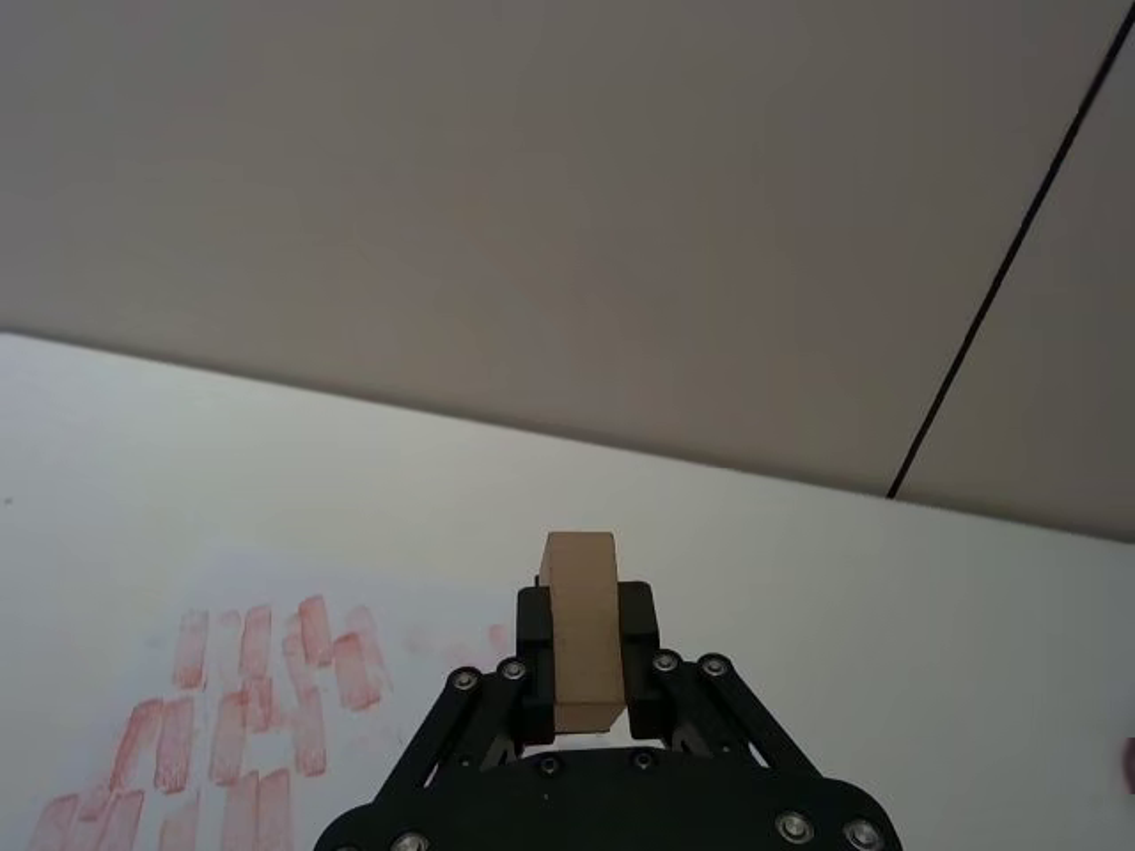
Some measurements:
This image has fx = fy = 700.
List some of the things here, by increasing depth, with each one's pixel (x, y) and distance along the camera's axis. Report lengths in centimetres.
- red object: [275, 818]; 27.6 cm
- red object: [227, 749]; 29.5 cm
- red object: [176, 738]; 29.6 cm
- red object: [144, 722]; 30.0 cm
- red object: [307, 718]; 30.7 cm
- red object: [258, 692]; 31.4 cm
- red object: [357, 688]; 31.9 cm
- red object: [302, 679]; 32.0 cm
- red object: [254, 653]; 32.8 cm
- red object: [192, 644]; 32.8 cm
- red object: [227, 642]; 33.0 cm
- red object: [316, 635]; 33.7 cm
- red object: [360, 621]; 34.4 cm
- red object: [499, 635]; 34.4 cm

